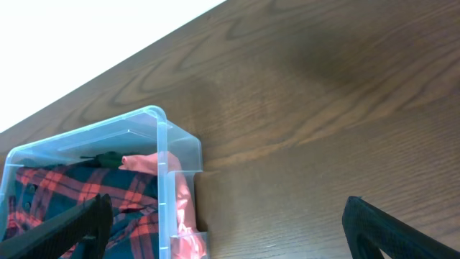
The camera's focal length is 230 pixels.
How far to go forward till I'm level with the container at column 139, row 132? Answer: approx. 298 mm
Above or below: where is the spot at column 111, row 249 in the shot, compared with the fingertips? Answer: below
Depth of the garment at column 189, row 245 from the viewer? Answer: approx. 359 mm
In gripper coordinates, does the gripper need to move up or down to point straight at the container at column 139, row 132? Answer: down
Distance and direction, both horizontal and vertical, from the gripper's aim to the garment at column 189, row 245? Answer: 61 mm to the left, 242 mm down
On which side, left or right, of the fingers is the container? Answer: left
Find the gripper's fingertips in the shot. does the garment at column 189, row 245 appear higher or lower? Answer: lower
